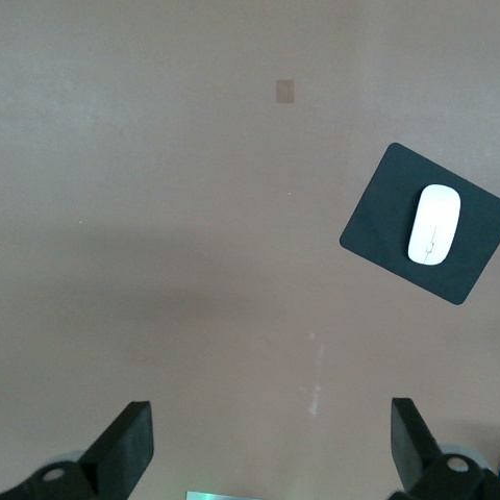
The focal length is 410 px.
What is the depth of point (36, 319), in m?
0.618
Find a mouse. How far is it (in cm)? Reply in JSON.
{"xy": [438, 210], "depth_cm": 56.0}
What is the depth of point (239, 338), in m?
0.616
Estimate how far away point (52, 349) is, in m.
0.627
